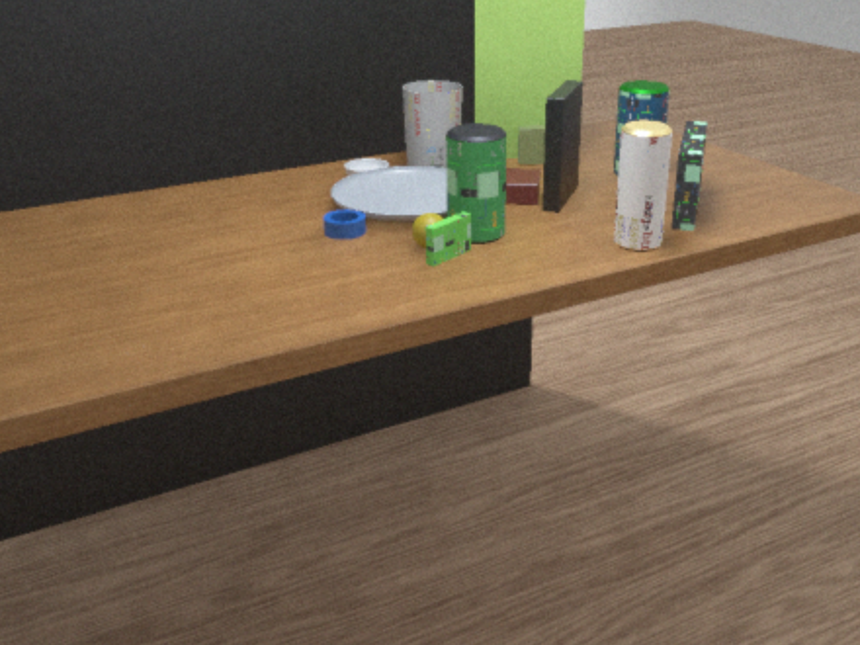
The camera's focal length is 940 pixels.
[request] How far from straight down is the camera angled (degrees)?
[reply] 64
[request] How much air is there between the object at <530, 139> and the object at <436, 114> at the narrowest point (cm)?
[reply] 8.2
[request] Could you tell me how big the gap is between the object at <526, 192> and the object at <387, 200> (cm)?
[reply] 1.8
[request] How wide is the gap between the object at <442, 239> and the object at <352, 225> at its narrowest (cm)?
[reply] 11.3
